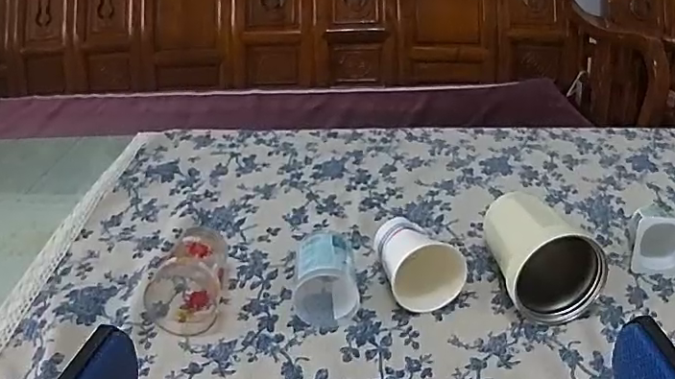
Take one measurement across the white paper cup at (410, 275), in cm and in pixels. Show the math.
True span ≈ 6.5 cm
Edge pixels: (396, 300), (432, 238)
Span in pixels = sqrt((432 - 396)^2 + (300 - 238)^2) = 72 px
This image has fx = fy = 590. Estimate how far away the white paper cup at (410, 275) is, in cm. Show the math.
Depth = focal length * true span / span in pixels = 590 * 6.5 / 72 = 53.3 cm
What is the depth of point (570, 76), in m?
1.526
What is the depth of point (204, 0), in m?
1.539
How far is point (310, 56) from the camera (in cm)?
155.9
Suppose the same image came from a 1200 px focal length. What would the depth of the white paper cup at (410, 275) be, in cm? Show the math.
Depth = focal length * true span / span in pixels = 1200 * 6.5 / 72 = 108.3 cm
